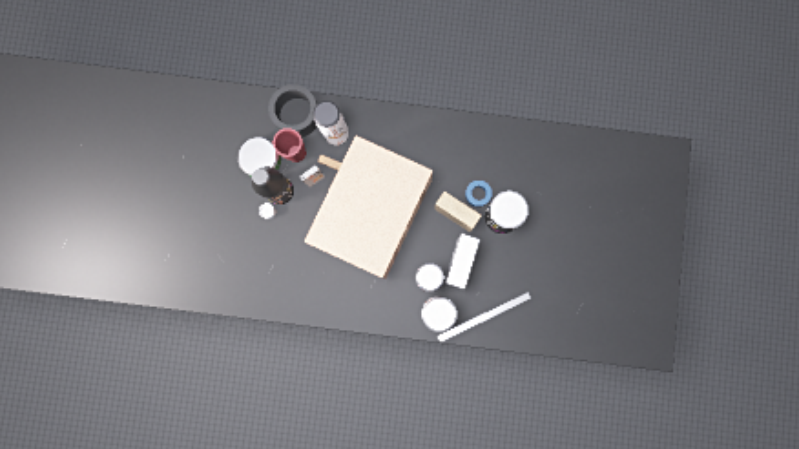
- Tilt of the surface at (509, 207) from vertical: 90°
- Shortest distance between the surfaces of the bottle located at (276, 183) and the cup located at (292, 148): 3.1 centimetres
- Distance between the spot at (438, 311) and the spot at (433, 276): 6.7 centimetres
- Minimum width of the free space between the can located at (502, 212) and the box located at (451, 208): 1.5 centimetres
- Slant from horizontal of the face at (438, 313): 0°
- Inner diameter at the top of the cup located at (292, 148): 5.0 centimetres
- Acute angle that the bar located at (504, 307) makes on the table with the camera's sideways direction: 25°
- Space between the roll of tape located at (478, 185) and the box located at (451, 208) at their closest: 1.9 centimetres
